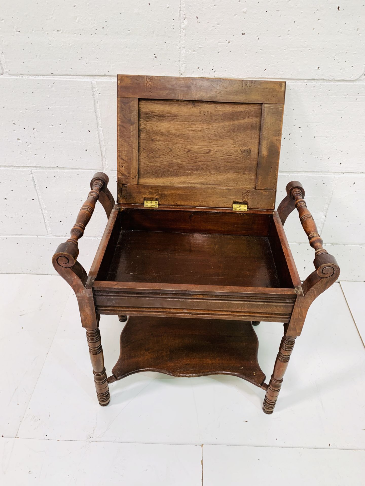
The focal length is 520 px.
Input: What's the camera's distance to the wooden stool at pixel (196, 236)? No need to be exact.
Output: 1.33 m.
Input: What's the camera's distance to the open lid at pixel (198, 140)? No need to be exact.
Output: 1.27 m.
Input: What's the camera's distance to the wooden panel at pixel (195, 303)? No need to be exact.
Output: 1.06 m.
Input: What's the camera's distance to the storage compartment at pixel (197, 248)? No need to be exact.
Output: 1.28 m.
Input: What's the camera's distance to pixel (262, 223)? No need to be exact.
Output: 1.30 m.
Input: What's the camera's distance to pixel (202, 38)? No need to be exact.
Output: 1.23 m.
